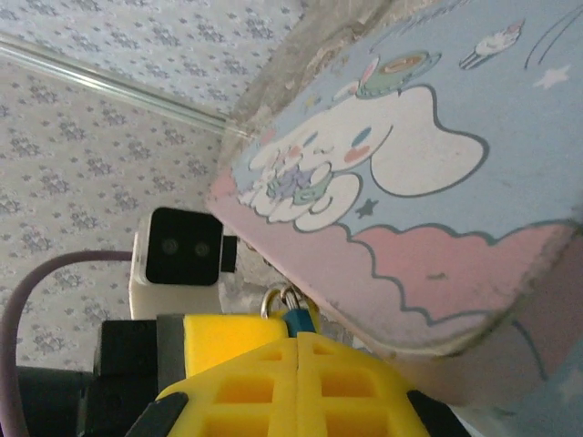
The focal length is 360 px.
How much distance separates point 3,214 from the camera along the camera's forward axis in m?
0.64

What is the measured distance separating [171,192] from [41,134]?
0.27m

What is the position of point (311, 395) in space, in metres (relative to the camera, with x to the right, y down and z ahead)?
(0.003, 0.031, 0.063)

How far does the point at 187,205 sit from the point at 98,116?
0.26 meters

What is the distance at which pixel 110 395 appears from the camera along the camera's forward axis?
0.15 meters

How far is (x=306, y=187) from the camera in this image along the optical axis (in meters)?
0.11

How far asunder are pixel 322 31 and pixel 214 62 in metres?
0.31

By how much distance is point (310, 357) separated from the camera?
3.04 inches

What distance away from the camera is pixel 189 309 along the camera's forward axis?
19.2 centimetres

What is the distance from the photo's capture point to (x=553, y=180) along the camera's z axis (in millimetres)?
51

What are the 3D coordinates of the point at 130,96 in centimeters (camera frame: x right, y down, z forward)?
(-35.4, -26.7, 77.3)

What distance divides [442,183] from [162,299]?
0.16 metres

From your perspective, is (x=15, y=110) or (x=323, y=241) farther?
(x=15, y=110)

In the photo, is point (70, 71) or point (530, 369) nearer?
point (530, 369)

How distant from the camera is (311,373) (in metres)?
0.07

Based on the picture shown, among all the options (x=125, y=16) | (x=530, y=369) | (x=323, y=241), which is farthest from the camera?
(x=125, y=16)

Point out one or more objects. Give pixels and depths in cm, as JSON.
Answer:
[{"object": "padlock", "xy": [296, 317], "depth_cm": 11.8}]

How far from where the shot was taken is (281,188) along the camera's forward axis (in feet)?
0.41
